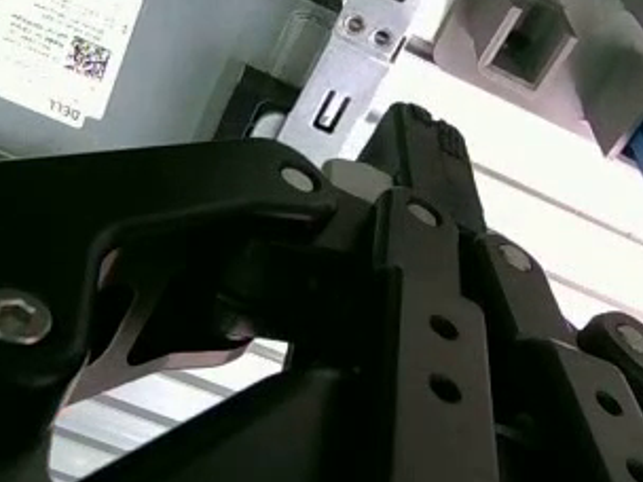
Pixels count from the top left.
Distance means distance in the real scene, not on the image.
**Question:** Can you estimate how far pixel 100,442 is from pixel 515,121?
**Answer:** 0.324 m.

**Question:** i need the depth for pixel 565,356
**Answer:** 0.100 m.

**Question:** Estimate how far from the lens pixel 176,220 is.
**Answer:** 0.098 m.

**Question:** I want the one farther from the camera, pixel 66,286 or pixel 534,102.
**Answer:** Pixel 534,102.

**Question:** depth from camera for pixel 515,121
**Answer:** 0.389 m.

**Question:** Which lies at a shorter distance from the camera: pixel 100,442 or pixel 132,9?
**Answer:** Pixel 132,9.

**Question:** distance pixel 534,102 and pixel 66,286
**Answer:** 0.329 m.

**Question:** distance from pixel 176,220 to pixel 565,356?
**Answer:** 0.049 m.

